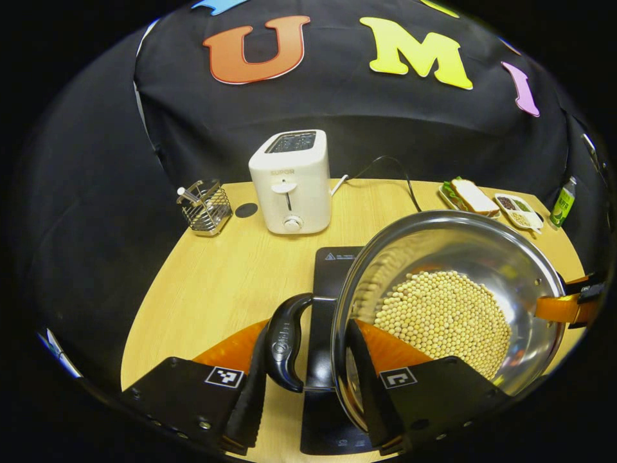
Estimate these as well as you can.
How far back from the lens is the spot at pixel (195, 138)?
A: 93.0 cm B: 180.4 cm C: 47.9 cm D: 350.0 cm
C
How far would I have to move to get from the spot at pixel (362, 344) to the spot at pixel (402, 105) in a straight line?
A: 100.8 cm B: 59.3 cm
B
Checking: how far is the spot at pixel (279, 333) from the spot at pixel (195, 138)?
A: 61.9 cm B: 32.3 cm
A
